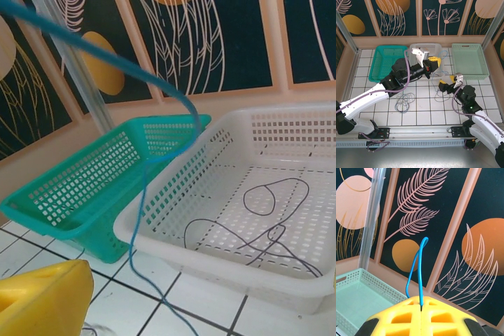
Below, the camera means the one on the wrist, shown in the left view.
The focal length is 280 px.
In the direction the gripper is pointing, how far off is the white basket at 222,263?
110 mm.
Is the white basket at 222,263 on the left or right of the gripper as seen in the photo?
Right.
